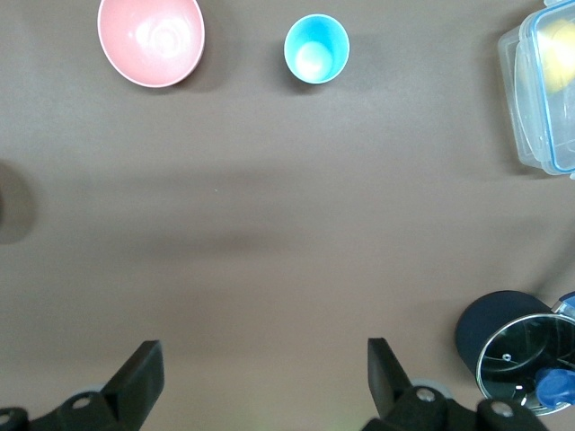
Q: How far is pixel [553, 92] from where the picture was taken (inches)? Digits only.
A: 17.6
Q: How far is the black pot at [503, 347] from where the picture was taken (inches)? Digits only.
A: 21.5
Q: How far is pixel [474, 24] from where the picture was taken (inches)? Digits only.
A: 18.6
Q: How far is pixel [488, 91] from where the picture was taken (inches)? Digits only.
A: 19.4
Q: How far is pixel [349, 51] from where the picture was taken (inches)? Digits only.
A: 19.2
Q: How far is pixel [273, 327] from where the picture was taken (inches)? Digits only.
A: 23.4
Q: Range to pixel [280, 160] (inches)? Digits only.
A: 20.6
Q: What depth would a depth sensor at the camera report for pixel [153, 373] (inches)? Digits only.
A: 5.5
